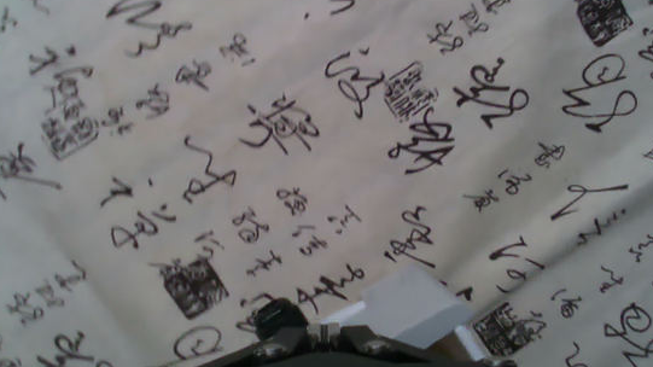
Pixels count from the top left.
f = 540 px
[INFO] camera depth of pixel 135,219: 33.1cm
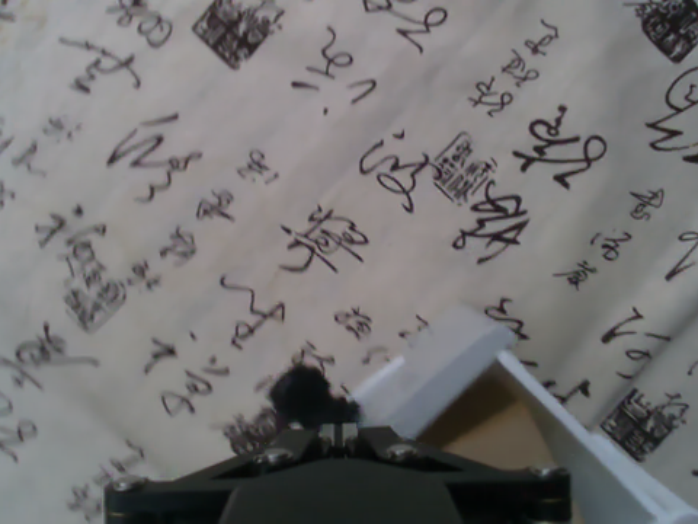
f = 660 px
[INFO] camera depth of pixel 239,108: 34.2cm
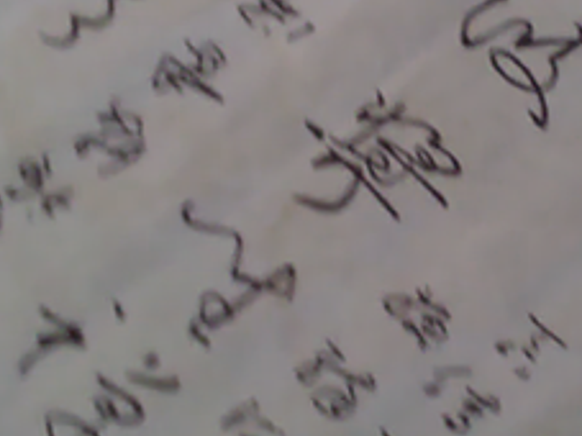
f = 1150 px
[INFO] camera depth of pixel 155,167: 33.6cm
